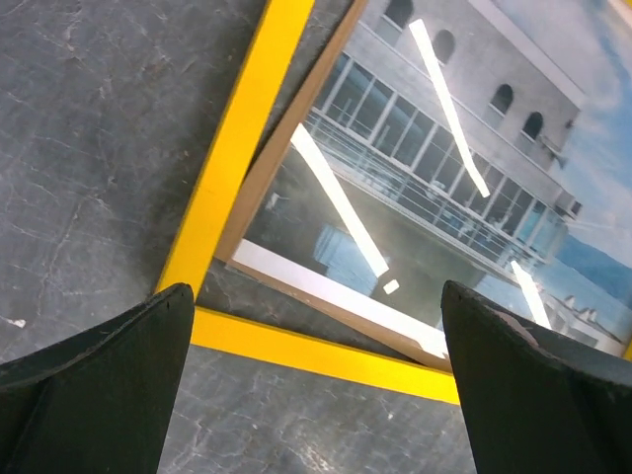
Estimate the real-world distance between the point at x=590, y=45 and the point at x=328, y=257. Measure in m. 0.248 m
How far away from the viewer does the point at x=580, y=246 sit? Measure in m. 0.351 m
Please report the distance between the lens and the point at x=328, y=257. Measure in m. 0.275 m
Would you say the point at x=48, y=75 lies more than 0.097 m from where the camera is? True or false? true
Of the point at x=590, y=45 and the point at x=150, y=95, which sits deeper in the scene? the point at x=590, y=45
Which is further into the scene, the point at x=403, y=350 or the point at x=235, y=197? the point at x=403, y=350
How much distance lies between the point at x=150, y=95 and the point at x=403, y=350, point to point? Measure in m. 0.234 m
What's the spatial distance between the point at x=235, y=197 and the point at x=48, y=75? Measure in m. 0.107 m
